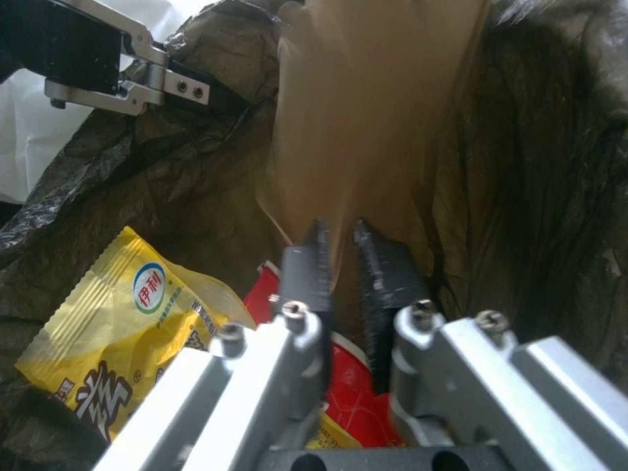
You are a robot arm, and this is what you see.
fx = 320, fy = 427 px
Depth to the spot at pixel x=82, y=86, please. About 18.5 centimetres from the camera.
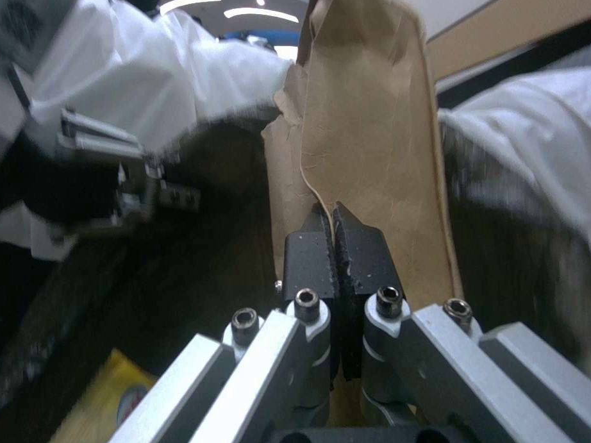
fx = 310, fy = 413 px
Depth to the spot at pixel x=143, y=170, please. About 21.1 centimetres from the camera.
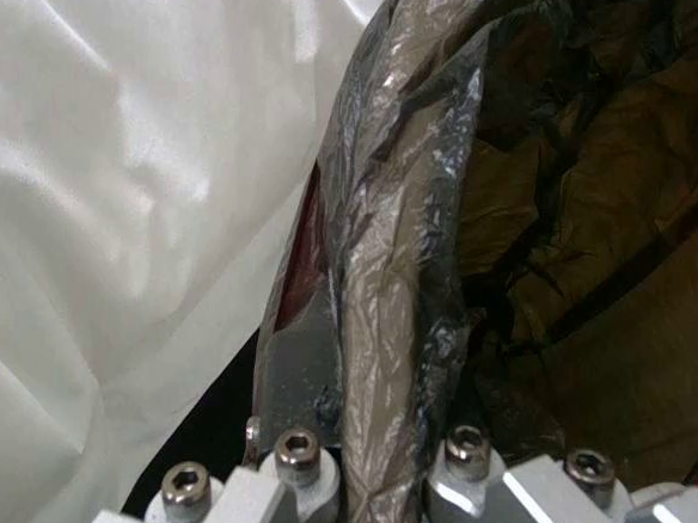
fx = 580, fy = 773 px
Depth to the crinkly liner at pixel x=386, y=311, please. About 10.8 centimetres from the camera.
